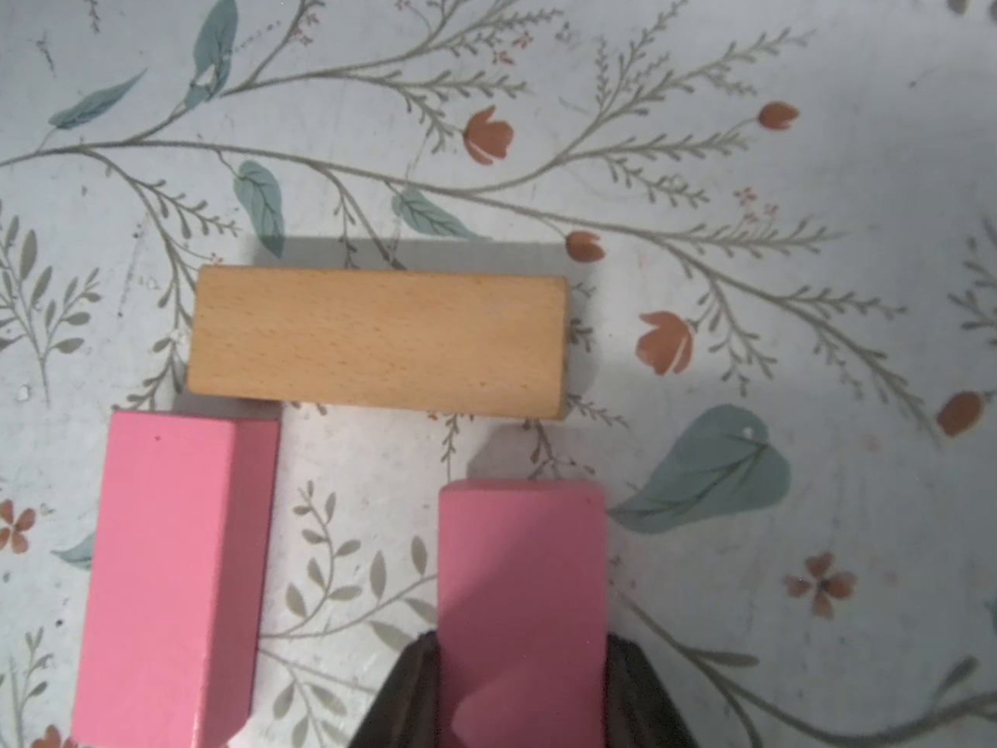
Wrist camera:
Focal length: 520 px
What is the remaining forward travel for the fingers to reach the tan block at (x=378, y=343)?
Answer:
Approximately 1.0in.
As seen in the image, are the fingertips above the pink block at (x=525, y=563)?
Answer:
No.
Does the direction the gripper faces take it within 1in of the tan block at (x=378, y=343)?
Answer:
No.
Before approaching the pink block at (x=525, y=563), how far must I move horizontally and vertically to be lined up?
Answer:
Left by 0.0in, then up by 1.0in.
